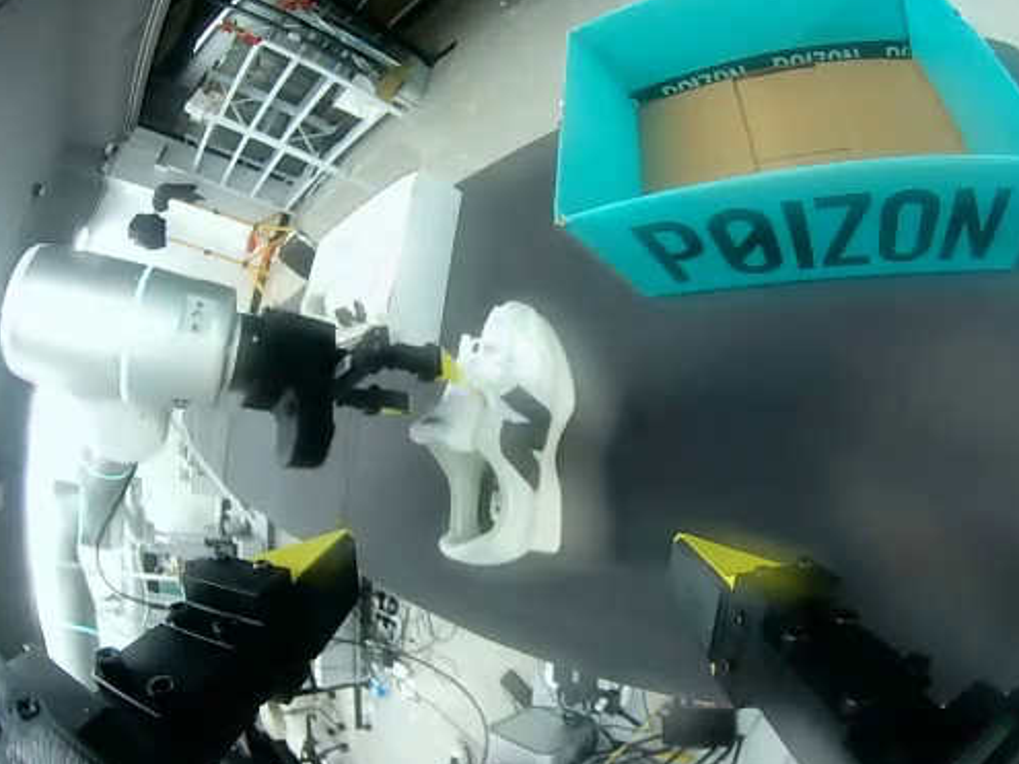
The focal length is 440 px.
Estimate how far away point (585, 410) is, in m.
0.455
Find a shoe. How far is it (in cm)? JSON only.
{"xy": [499, 421], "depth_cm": 41.3}
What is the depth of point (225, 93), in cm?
263.5
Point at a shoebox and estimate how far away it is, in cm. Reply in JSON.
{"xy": [791, 120], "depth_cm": 33.9}
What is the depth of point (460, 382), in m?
0.412
